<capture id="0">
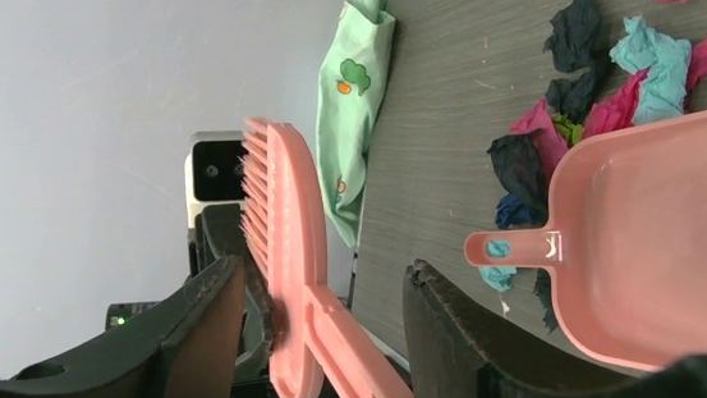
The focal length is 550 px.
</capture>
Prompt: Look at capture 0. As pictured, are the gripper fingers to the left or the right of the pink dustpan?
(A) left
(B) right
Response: (A)

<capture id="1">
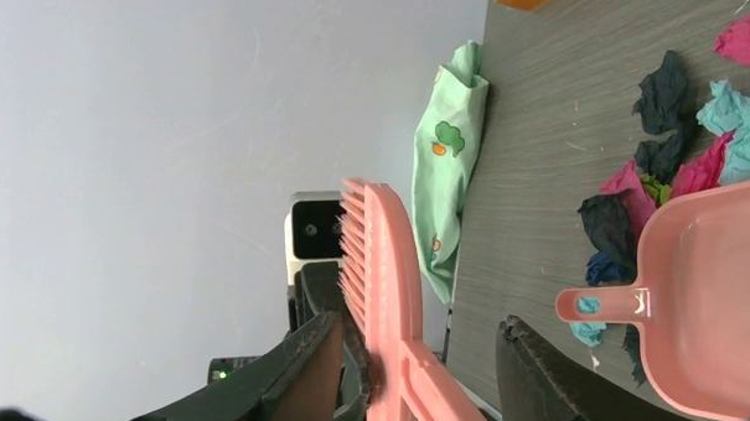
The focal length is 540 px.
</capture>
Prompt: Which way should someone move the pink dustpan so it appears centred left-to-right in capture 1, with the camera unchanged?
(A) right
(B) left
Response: (B)

